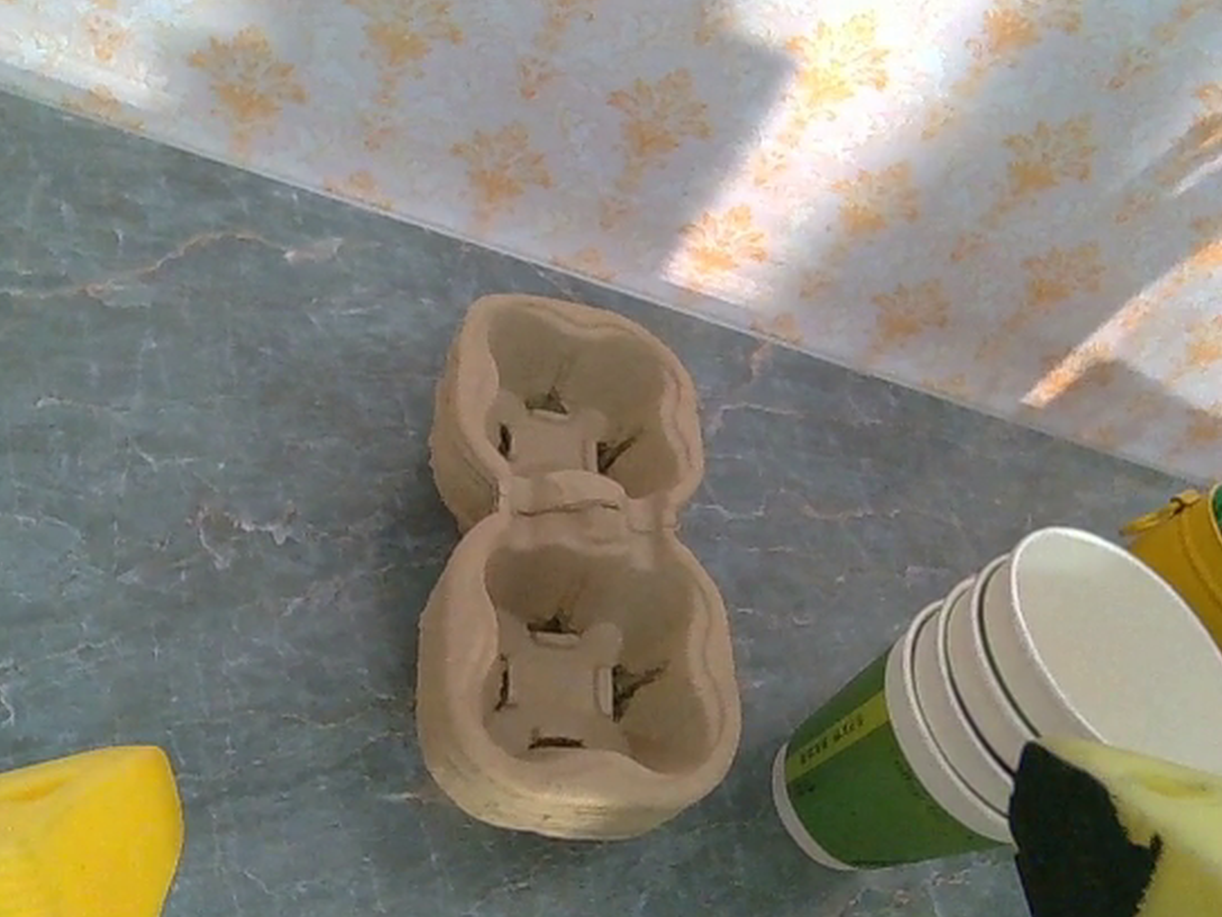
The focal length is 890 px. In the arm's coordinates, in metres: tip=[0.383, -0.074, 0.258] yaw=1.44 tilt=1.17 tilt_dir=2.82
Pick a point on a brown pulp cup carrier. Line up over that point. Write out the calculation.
Brown pulp cup carrier: pixel (571, 572)
Going straight down, the gripper lands: below the picture
Gap right in the picture: about 0.070 m
Gap up in the picture: about 0.142 m
Picture right, in the arm's axes = (cos(yaw), sin(yaw)) = (cos(1.44), sin(1.44)) = (0.130, 0.991)
Picture up, in the arm's axes = (-sin(yaw), cos(yaw)) = (-0.991, 0.130)
Move = gap right * picture right + gap up * picture up = 0.070 * (0.130, 0.991) + 0.142 * (-0.991, 0.130) = (-0.132, 0.088) m
Target = tip + move = (0.383, -0.074) + (-0.132, 0.088) = (0.251, 0.014) m
Distance to move = sqrt((-0.132)^2 + 0.088^2) = 0.159 m
Lined up before the move (within 0.02 m)? 0.159 >= 0.02, so no
